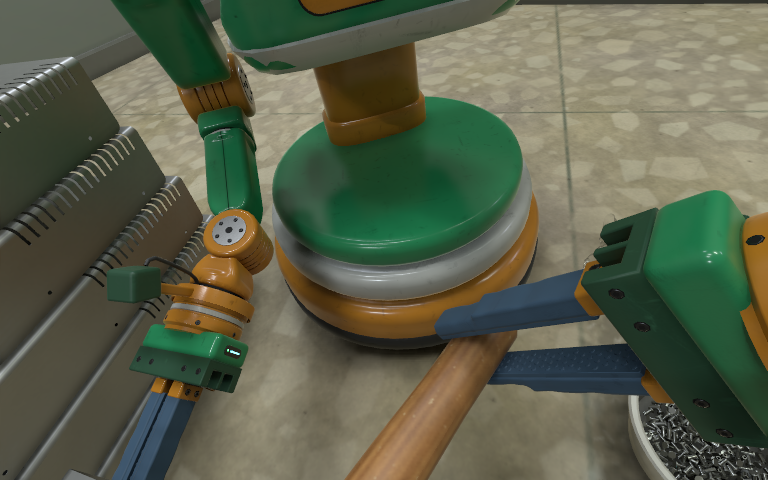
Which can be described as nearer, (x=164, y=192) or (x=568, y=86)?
(x=164, y=192)

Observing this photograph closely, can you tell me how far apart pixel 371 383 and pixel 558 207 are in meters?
0.454

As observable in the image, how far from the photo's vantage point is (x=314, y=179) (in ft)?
1.626

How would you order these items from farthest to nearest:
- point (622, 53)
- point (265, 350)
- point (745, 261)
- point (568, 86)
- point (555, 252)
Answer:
1. point (622, 53)
2. point (568, 86)
3. point (555, 252)
4. point (265, 350)
5. point (745, 261)

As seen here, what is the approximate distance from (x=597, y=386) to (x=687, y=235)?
0.299 feet

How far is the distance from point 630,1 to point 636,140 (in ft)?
2.773

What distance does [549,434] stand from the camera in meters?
0.422

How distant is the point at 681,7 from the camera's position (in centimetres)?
116.2

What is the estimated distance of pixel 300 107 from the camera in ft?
3.628

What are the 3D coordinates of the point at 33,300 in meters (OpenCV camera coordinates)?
(-0.324, 0.056, 0.334)

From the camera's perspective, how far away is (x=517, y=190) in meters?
0.451

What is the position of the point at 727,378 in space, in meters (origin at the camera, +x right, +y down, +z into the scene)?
(0.109, 0.044, 0.115)

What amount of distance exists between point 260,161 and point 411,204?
632 millimetres

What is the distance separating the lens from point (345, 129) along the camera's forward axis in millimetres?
520

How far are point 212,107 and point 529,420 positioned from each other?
0.521m

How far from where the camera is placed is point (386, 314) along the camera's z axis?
44.2cm

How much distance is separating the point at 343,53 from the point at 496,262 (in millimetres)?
304

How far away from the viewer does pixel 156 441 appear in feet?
0.873

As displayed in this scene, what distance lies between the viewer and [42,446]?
0.342 m

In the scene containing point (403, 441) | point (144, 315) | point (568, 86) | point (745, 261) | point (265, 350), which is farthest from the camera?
point (568, 86)

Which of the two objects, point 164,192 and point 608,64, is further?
point 608,64

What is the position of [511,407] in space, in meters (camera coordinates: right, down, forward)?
(0.158, 0.208, 0.448)

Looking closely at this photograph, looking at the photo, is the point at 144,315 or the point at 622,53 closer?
the point at 144,315
